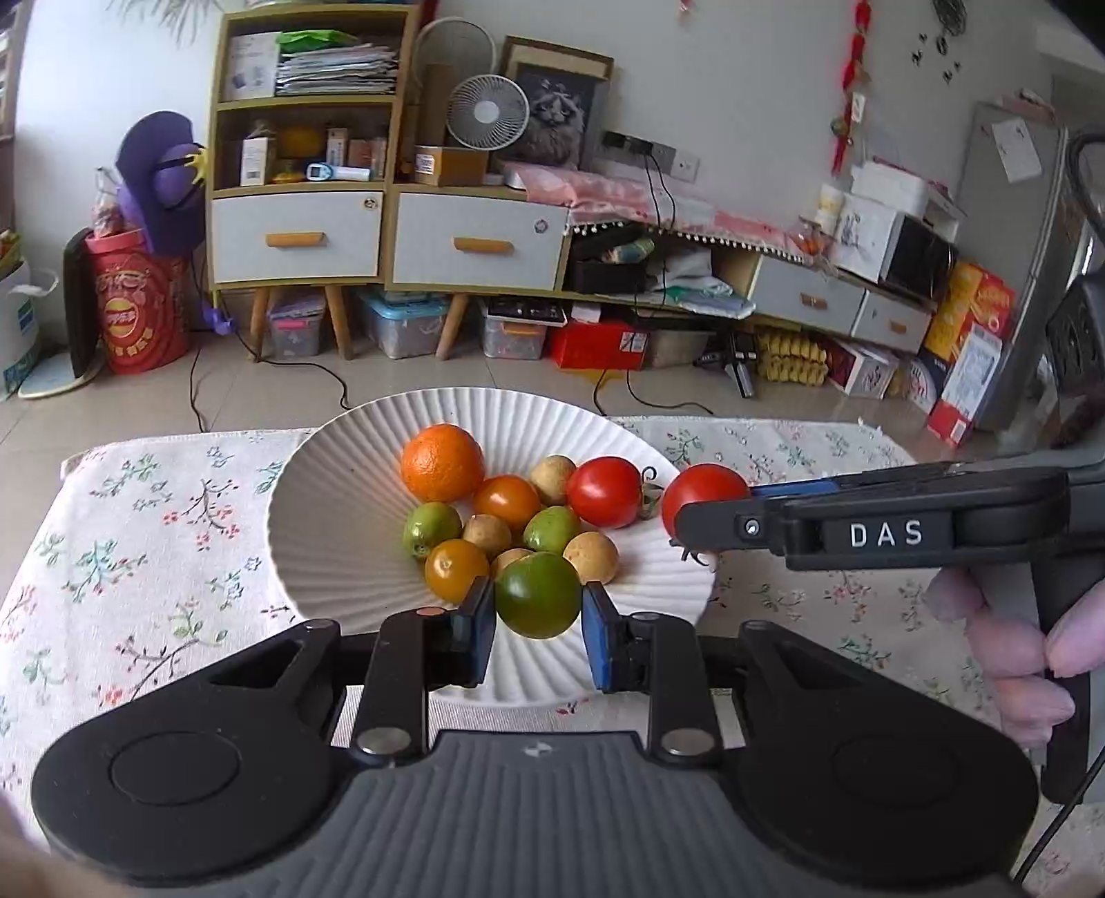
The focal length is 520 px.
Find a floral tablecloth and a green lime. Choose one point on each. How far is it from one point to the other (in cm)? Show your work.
Floral tablecloth: pixel (139, 539), depth ≈ 21.9 cm
Green lime: pixel (539, 595), depth ≈ 14.1 cm
Offset across the image ≈ 22.0 cm
Depth offset = 21.9 - 14.1 = 7.8 cm
Total distance = √(offset across the image² + depth offset²) = √(22.0² + 7.8²) = 23.3 cm
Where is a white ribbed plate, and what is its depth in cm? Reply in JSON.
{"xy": [332, 510], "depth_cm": 22.9}
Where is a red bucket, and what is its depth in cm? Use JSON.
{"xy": [142, 310], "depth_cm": 85.7}
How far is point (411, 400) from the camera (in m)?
0.296
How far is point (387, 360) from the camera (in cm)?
111.9
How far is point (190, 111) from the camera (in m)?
0.765
